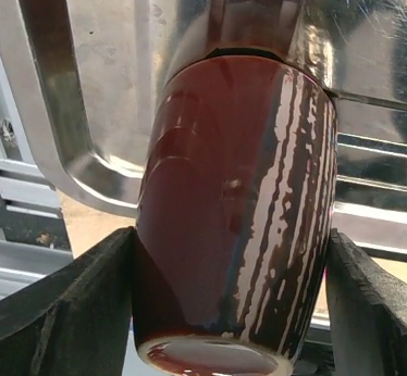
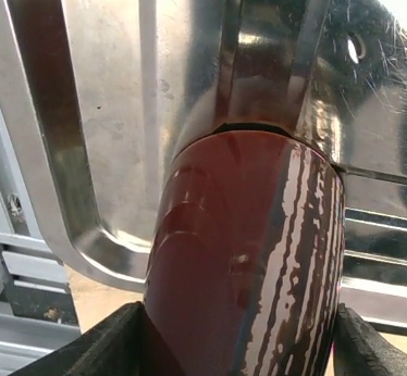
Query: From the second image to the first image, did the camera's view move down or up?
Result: down
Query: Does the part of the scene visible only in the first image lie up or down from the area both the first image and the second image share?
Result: down
